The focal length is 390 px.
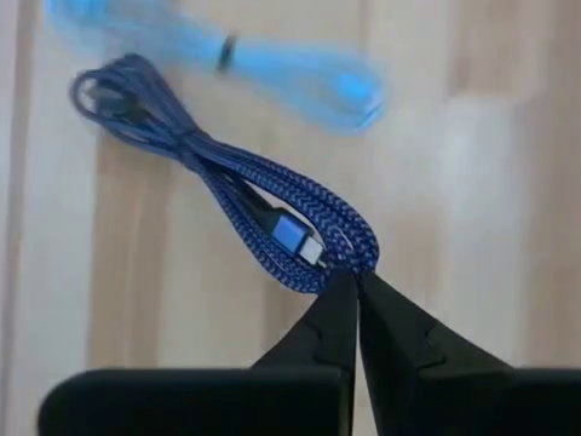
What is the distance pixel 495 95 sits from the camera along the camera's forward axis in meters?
0.19

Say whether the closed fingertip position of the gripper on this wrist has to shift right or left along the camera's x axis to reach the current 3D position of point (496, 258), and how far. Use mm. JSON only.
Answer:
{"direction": "right", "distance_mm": 86}

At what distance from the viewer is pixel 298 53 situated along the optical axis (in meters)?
0.20

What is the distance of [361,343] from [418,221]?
0.386 feet

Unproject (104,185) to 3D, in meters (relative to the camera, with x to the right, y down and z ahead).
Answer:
(-0.097, -0.017, 0.213)

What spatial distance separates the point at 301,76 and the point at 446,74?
73mm

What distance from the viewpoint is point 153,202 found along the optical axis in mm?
210

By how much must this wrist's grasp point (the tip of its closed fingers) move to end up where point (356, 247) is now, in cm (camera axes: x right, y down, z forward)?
(0.1, -1.0, 0.5)

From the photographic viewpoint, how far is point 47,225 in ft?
0.71

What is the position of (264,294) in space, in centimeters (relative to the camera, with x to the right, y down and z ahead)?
(-1.3, 4.0, 20.3)

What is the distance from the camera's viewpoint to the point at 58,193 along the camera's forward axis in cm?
21.5

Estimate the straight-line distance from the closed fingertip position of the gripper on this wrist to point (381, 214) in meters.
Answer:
0.10

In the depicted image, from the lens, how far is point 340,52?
19.9 cm

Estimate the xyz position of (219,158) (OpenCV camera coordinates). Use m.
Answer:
(-0.024, -0.021, 0.139)

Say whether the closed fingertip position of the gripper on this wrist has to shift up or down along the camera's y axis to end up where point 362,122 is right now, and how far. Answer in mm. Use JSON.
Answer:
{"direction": "up", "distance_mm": 67}

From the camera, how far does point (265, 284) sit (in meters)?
0.20

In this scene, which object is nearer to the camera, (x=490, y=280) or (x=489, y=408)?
(x=489, y=408)

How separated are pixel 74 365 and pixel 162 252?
7.6cm

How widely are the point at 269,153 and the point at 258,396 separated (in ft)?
0.57

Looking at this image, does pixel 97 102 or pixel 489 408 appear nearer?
pixel 489 408

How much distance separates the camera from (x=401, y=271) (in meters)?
0.20

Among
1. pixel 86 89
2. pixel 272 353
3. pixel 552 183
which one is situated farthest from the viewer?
pixel 86 89

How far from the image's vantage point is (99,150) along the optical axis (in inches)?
8.39

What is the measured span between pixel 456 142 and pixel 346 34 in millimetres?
79

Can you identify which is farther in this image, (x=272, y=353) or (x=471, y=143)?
(x=471, y=143)

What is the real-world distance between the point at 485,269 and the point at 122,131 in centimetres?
18.8

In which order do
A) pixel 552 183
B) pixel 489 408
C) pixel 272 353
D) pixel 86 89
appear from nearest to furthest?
pixel 489 408 → pixel 272 353 → pixel 552 183 → pixel 86 89
